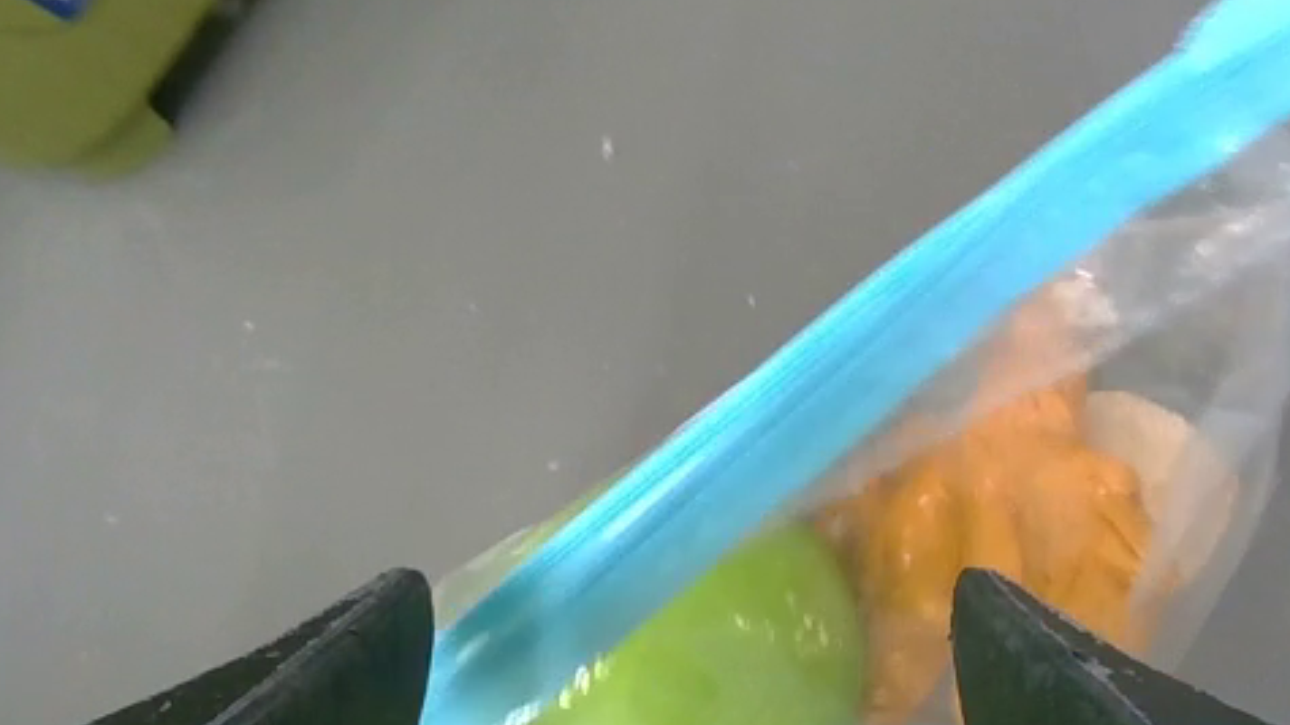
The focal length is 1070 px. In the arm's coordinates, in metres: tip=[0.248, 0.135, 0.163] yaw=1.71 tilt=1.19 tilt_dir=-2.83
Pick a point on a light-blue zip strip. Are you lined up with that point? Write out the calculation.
Light-blue zip strip: pixel (821, 392)
Spot straight below the gripper: (690, 587)
Offset right in the picture ≈ 0.021 m
Offset up in the picture ≈ 0.023 m
Picture right, in the arm's axes = (cos(yaw), sin(yaw)) = (cos(1.71), sin(1.71)) = (-0.139, 0.990)
Picture up, in the arm's axes = (-sin(yaw), cos(yaw)) = (-0.990, -0.139)
Move = offset right × picture right + offset up × picture up = 0.021 × (-0.139, 0.990) + 0.023 × (-0.990, -0.139) = (-0.026, 0.018) m
New position = tip + move = (0.248, 0.135) + (-0.026, 0.018) = (0.222, 0.153) m
Distance to move = √((-0.026)² + 0.018²) = 0.032 m
Lined up (within 0.02 m)? 0.032 ≥ 0.02, so no
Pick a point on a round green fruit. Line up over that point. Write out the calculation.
Round green fruit: pixel (712, 720)
Spot straight below the gripper: (690, 587)
Offset right in the picture ≈ -0.024 m (measured parallel to the ground, though from here the point appears right of the landing spot)
Offset up in the picture ≈ -0.016 m
Picture right, in the arm's axes = (cos(yaw), sin(yaw)) = (cos(1.71), sin(1.71)) = (-0.139, 0.990)
Picture up, in the arm's axes = (-sin(yaw), cos(yaw)) = (-0.990, -0.139)
Move = offset right × picture right + offset up × picture up = -0.024 × (-0.139, 0.990) + (-0.016) × (-0.990, -0.139) = (0.019, -0.022) m
New position = tip + move = (0.248, 0.135) + (0.019, -0.022) = (0.267, 0.113) m
Distance to move = √(0.019² + (-0.022)²) = 0.029 m
Lined up to begin with (within 0.02 m)? 0.029 ≥ 0.02, so no
